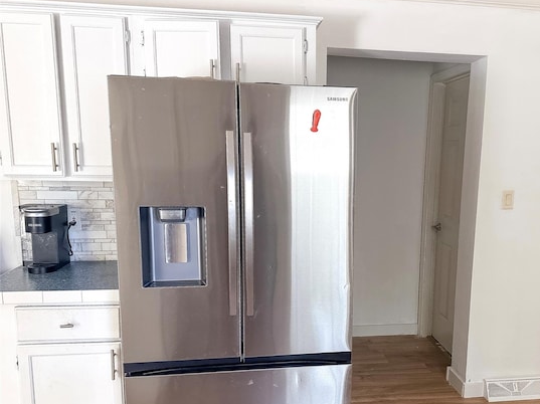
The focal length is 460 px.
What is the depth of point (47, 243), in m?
2.328
